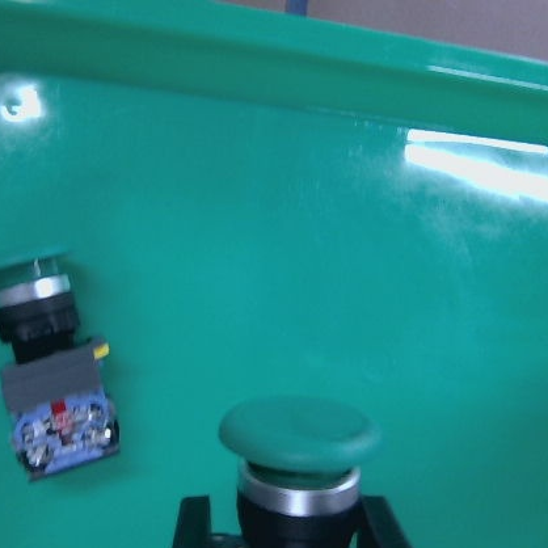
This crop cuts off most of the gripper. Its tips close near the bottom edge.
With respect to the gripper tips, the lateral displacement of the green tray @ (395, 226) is 5.9 centimeters right.
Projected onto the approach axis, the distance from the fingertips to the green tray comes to 12.5 centimeters.
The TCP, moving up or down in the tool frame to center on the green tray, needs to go 8.8 centimeters up.
